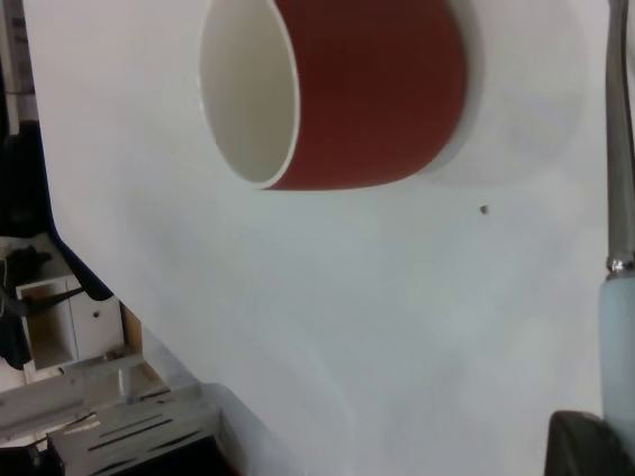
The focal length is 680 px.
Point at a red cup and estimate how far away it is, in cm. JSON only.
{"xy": [330, 94], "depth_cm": 24.6}
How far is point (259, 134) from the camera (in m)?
0.30
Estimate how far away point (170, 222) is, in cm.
58.5
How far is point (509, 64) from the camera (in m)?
0.28
